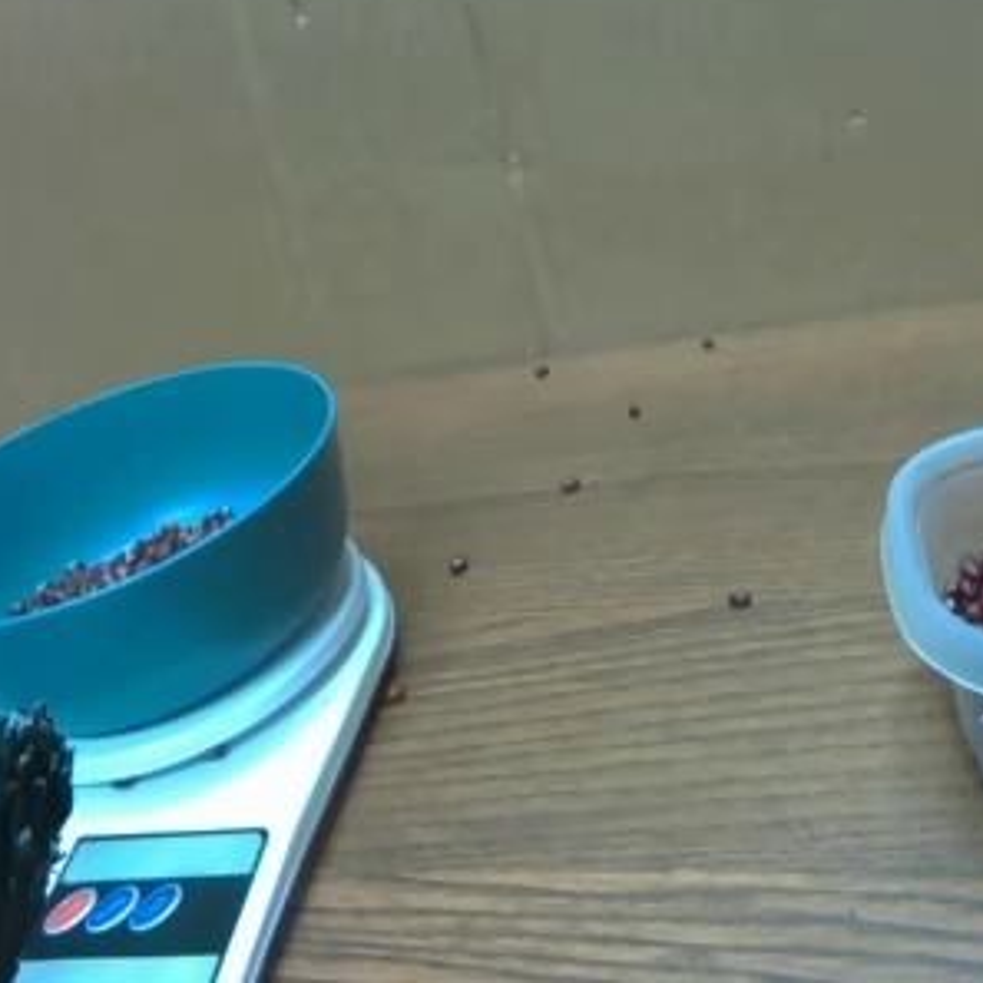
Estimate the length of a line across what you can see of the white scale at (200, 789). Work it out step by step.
Actual size ≈ 7.2 cm
Opposite edges: (116, 735), (322, 819)
Size in pixels = √((322 - 116)² + (819 - 735)²) = 222 px
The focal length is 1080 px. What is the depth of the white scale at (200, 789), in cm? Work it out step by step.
Depth = focal length × actual size / size in pixels = 1080 × 7.2 / 222 = 35.0 cm
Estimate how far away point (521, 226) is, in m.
0.625
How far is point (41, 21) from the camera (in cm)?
61.7
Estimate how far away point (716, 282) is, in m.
0.621
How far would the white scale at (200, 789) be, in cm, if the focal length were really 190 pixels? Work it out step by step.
Depth = focal length × actual size / size in pixels = 190 × 7.2 / 222 = 6.2 cm
